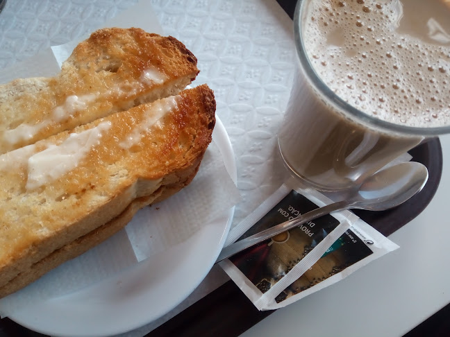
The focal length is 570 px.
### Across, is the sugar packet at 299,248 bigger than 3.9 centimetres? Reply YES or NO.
YES

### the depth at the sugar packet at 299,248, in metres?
roughly 0.293 metres

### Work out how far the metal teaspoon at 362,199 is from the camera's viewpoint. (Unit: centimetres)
roughly 30.8 centimetres

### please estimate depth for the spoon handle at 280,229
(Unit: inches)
roughly 11.7 inches

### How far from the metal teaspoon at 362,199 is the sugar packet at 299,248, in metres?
roughly 0.046 metres

